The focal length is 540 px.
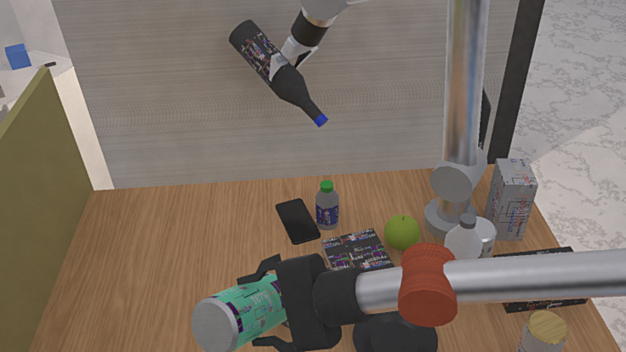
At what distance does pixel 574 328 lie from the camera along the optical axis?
1029 mm

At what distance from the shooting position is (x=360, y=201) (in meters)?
1.328

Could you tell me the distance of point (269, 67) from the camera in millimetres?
1247

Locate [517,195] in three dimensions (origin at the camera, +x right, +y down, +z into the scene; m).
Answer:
(0.426, 0.042, 1.126)

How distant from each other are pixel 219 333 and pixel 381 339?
1.651ft

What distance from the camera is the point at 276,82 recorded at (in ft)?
4.093

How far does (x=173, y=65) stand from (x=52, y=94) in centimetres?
30.6

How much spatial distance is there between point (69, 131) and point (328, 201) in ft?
2.076

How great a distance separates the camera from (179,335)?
1047 mm

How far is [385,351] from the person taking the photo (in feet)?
3.280

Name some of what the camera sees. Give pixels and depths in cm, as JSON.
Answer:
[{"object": "plate", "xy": [395, 343], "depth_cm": 101.2}, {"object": "can", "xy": [237, 315], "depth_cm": 59.0}, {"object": "bottle", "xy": [261, 63], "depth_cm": 125.2}]

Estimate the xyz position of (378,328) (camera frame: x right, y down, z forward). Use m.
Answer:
(0.124, 0.292, 1.039)

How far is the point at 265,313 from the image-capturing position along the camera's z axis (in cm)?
63.1

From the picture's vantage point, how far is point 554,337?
87.6 cm

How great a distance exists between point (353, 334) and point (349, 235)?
0.819 ft
